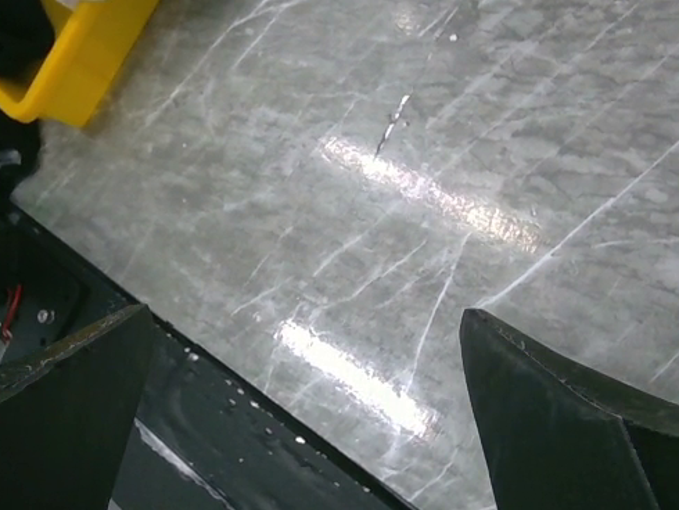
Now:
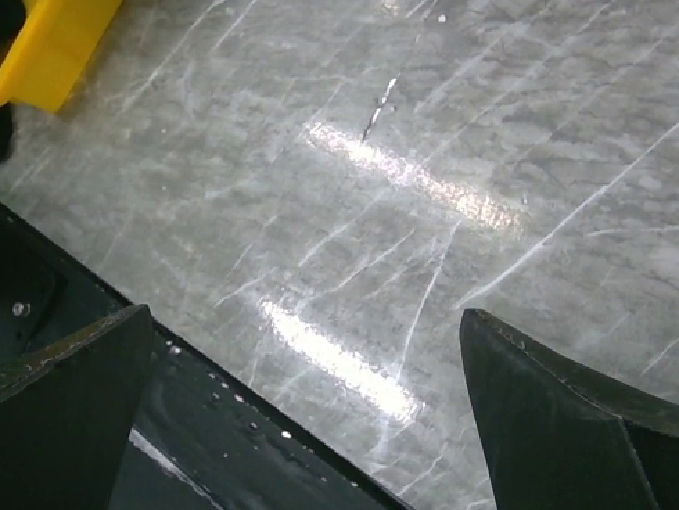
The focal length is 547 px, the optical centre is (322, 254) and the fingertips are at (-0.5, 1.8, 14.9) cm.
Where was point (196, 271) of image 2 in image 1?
[214, 281]
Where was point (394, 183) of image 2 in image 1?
[406, 196]
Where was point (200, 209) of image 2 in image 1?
[218, 221]
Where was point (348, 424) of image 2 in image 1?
[360, 430]
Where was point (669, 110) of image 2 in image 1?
[675, 125]
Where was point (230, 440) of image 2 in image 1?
[245, 445]
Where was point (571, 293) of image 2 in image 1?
[579, 302]
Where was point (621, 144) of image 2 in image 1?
[628, 158]
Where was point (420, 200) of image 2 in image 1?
[432, 212]
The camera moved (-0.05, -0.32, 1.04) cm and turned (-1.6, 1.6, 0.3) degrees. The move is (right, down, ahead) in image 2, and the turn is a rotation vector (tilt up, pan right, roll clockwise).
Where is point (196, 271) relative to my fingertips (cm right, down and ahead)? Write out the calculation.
Same point in image 1: (214, 281)
Lens distortion: small
With the camera's turn undone = (214, 281) rotated by (1.6, -1.6, -0.3) degrees = (198, 266)
Disparity in y = 266 - 271 = -5 px, too small to triangulate
Estimated depth: about 36.7 cm
Right of the camera = (x - centre x) * depth / focal length = (196 - 322) * 36.7 / 547 = -8.5 cm
Down from the camera = (y - centre y) * depth / focal length = (271 - 254) * 36.7 / 547 = 1.1 cm
Offset = (right, down, depth) - fingertips = (-8.5, 1.1, 36.7) - (-0.5, 1.8, 14.9) = (-8.0, -0.7, 21.8) cm
Between the fingers? no
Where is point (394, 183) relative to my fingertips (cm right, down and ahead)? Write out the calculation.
Same point in image 1: (406, 196)
Lens distortion: small
With the camera's turn undone = (406, 196) rotated by (1.6, -1.6, -0.3) degrees = (390, 180)
Disparity in x = 390 - 394 = -4 px, too small to triangulate
Estimated depth: about 32.1 cm
Right of the camera = (x - centre x) * depth / focal length = (394 - 322) * 32.1 / 547 = 4.2 cm
Down from the camera = (y - centre y) * depth / focal length = (183 - 254) * 32.1 / 547 = -4.2 cm
Offset = (right, down, depth) - fingertips = (4.2, -4.2, 32.1) - (-0.5, 1.8, 14.9) = (4.7, -6.0, 17.2) cm
Between the fingers? no
